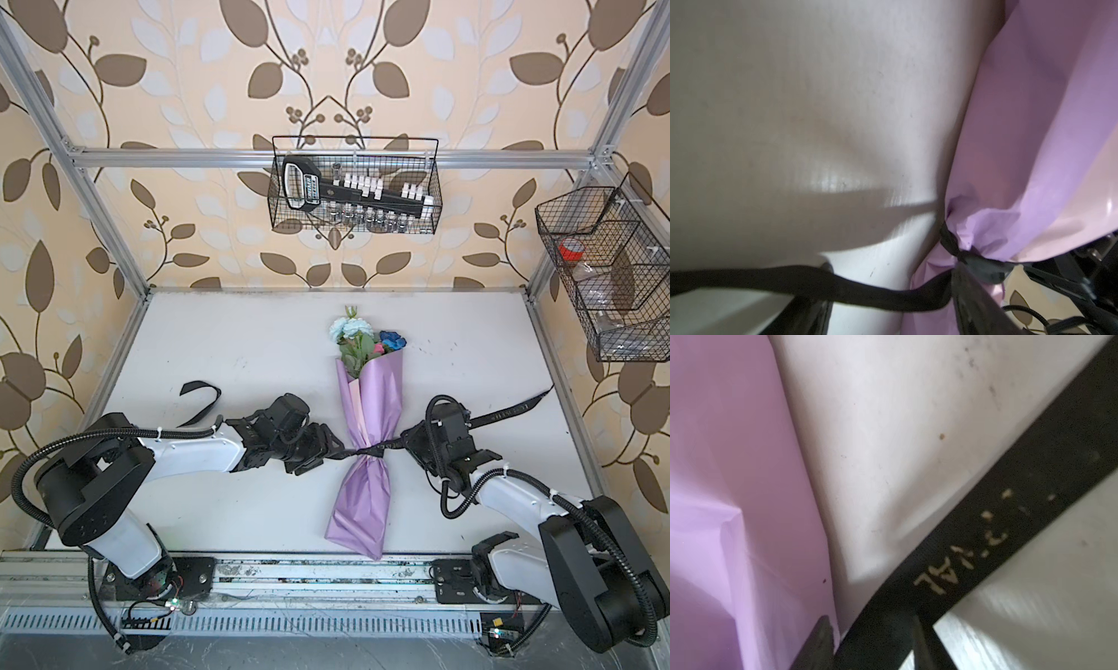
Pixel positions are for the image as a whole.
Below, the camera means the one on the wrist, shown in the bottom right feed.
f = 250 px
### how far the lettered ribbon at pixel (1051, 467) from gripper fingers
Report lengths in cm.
7.8 cm

